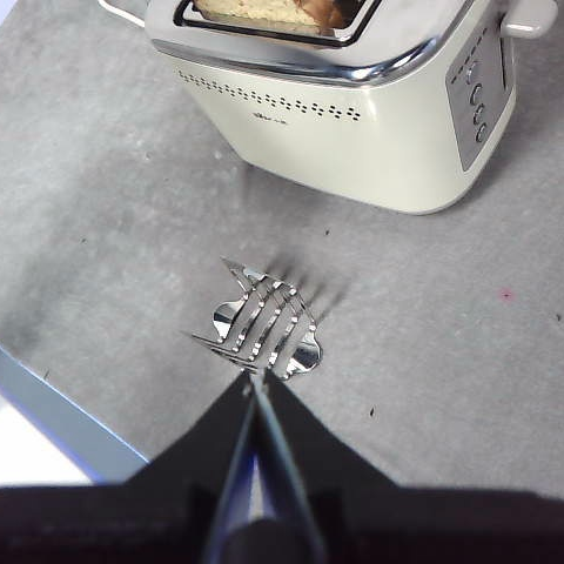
The rack at (266, 323) lies at roughly 46.8 cm from the camera.
